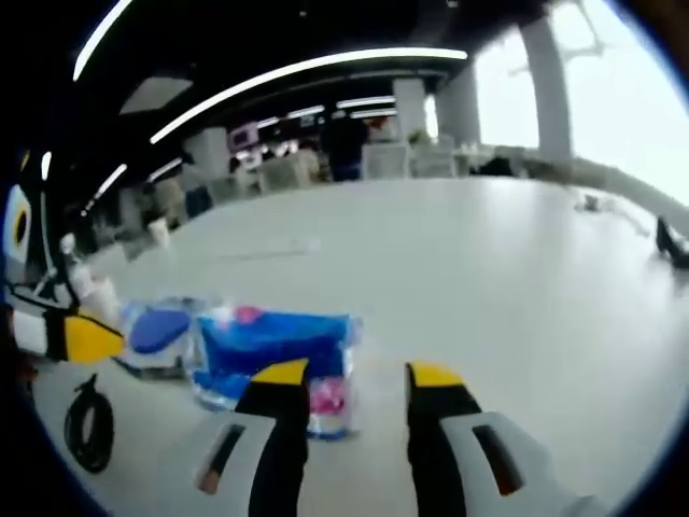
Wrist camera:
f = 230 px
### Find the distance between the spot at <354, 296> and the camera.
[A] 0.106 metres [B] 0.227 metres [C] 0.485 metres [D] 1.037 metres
[B]

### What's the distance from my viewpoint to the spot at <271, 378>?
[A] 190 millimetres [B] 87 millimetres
[B]

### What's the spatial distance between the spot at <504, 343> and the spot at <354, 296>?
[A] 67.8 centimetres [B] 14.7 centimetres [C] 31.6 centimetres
[B]

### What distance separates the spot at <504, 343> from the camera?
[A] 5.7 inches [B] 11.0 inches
[A]

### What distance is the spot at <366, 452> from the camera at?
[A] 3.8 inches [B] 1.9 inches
[A]

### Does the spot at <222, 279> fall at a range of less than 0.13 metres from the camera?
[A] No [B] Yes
[A]

